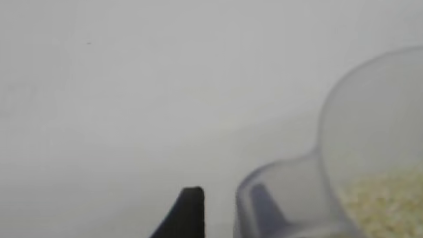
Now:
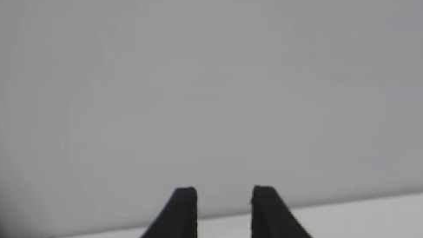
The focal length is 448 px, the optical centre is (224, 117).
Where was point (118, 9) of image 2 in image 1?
out of view
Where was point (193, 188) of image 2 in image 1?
on the gripper
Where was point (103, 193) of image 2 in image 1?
out of view
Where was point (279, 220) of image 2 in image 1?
on the gripper
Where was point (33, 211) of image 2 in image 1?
out of view
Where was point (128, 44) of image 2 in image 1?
out of view
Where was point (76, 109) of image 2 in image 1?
out of view
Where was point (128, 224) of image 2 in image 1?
out of view
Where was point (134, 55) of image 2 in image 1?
out of view
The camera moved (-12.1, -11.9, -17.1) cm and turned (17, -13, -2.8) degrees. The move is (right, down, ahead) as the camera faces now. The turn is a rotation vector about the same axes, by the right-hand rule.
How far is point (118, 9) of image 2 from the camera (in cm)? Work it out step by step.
In image 1: out of view, so can't triangulate
Depth ~ 42.4 cm
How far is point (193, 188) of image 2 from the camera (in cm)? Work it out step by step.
In image 1: it moves with the camera, so can't triangulate
Depth ~ 11.6 cm
